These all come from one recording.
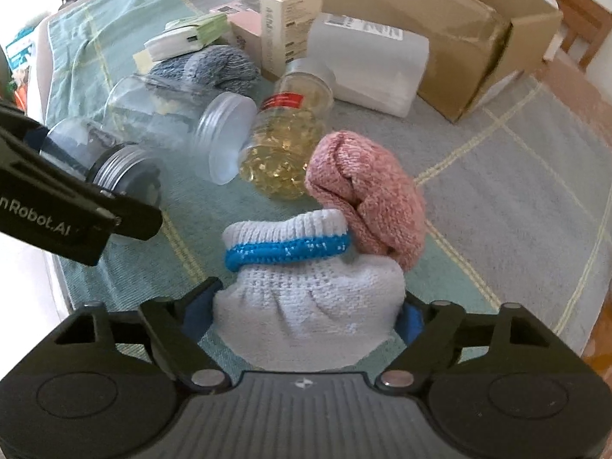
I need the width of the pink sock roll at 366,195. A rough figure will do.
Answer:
1 inch
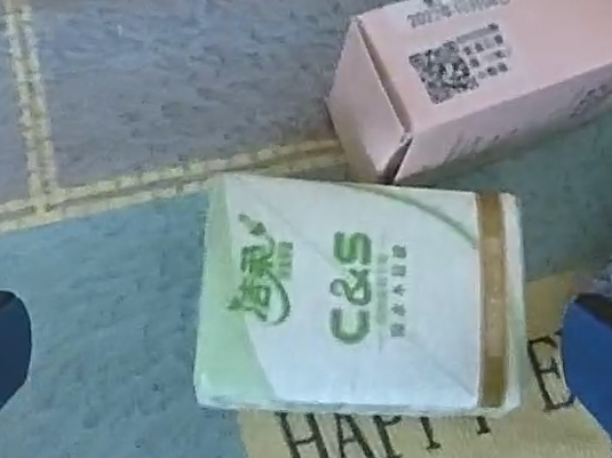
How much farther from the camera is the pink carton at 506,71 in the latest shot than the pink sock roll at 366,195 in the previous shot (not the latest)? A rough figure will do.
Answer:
2 inches
